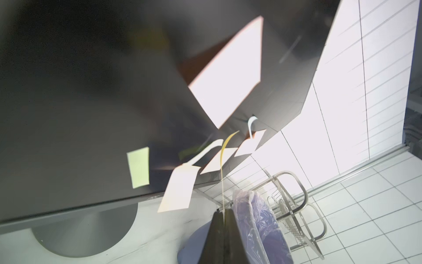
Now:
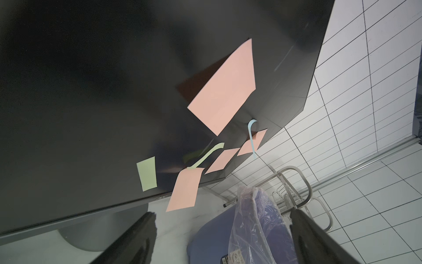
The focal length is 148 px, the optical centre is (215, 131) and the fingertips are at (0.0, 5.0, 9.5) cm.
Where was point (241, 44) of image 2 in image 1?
[251, 22]
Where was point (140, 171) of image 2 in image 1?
[131, 164]
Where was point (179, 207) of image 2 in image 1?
[172, 208]
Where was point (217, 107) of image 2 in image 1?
[220, 95]
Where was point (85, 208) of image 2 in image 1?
[72, 203]
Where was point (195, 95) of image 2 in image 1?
[198, 72]
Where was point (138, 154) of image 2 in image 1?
[130, 143]
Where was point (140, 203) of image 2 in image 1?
[129, 202]
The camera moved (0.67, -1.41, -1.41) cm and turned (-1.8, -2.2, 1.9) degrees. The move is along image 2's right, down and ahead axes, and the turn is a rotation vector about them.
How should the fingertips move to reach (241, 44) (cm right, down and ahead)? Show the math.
Same point in image 1: (251, 22)
Lens distortion: small
Without the rotation = (251, 22) rotated by (1.8, 2.2, -1.9) degrees = (254, 12)
Parallax in y = 12 - 44 = -32 px
Pixels from centre = 12 - 131 = -119 px
Depth = (focal length * move down - pixels from centre * move ahead) / parallax = (148 * (-1.41) - (-119) * (-1.41)) / (-32) = (-208.68 - 167.79) / (-32) = -376.47 / (-32) = 11.8 cm
Right of the camera: about 2.1 cm
Down from the camera: about -6.5 cm
Offset = (right, down, depth) - fingertips = (2.1, -6.5, 11.8) - (0.0, 5.0, 9.5) = (2.1, -11.5, 2.3) cm
Between the fingers? no
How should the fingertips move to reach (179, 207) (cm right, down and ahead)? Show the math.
Same point in image 1: (172, 208)
Lens distortion: small
Without the rotation = (172, 208) rotated by (1.8, 2.2, -1.9) degrees = (181, 203)
Parallax in y = 203 - 207 = -4 px, too small to triangulate
Depth: about 27.0 cm
Right of the camera: about -6.5 cm
Down from the camera: about 12.9 cm
Offset = (right, down, depth) - fingertips = (-6.5, 12.9, 27.0) - (0.0, 5.0, 9.5) = (-6.5, 7.9, 17.5) cm
Between the fingers? no
